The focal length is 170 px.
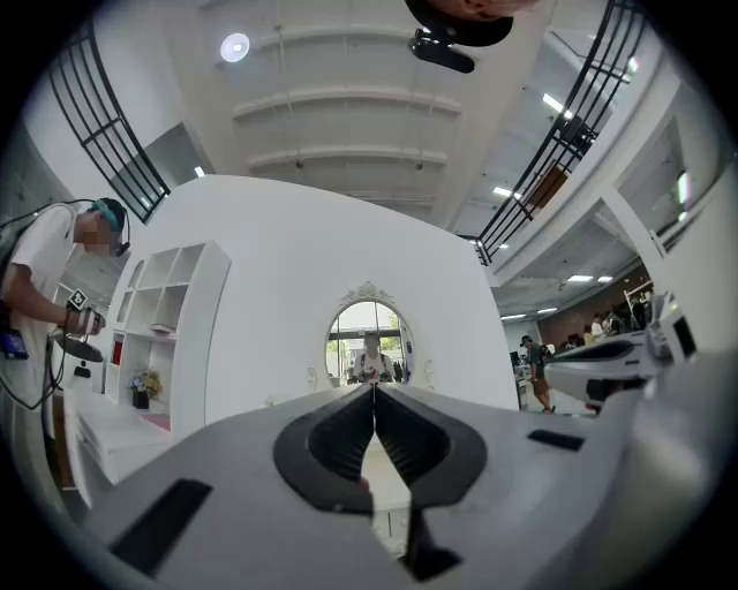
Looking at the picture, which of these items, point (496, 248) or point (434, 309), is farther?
point (496, 248)

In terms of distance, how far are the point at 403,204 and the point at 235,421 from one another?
566.2cm

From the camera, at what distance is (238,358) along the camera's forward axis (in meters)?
0.79

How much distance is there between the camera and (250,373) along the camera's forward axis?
2.500 ft

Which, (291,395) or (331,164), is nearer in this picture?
(291,395)

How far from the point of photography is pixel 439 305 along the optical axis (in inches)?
39.04

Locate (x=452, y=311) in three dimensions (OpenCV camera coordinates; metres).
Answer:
(0.490, 0.099, 0.988)

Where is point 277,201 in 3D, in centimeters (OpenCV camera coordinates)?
(-83.8, -84.3, 132.3)

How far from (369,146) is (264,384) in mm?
4896

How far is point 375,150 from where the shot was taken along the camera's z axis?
349.4 cm

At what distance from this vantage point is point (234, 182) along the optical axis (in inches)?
57.94

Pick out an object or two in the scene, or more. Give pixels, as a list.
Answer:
- mirror (370, 340)

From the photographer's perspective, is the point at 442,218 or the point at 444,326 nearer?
the point at 444,326

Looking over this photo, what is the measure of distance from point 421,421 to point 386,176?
17.077 ft

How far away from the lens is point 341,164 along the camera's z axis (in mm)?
3762

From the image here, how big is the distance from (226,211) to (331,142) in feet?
11.62

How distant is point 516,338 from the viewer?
169.29 inches

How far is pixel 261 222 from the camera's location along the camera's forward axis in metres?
1.20
